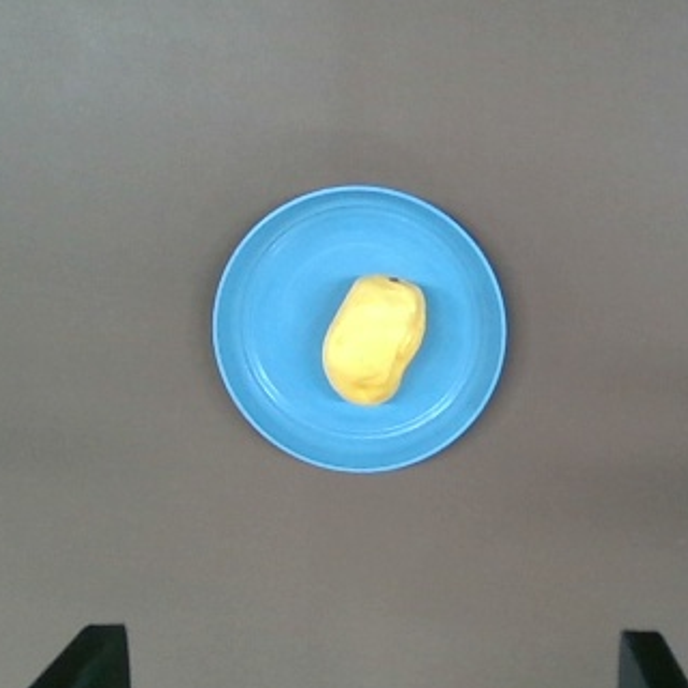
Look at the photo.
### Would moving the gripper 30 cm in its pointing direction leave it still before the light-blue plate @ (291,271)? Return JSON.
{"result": true}

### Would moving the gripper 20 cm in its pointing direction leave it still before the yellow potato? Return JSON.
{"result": true}

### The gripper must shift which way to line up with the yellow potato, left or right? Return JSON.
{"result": "left"}

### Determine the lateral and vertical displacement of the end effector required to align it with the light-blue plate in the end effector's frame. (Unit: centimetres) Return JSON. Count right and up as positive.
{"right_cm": -8.6, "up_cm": 6.2}

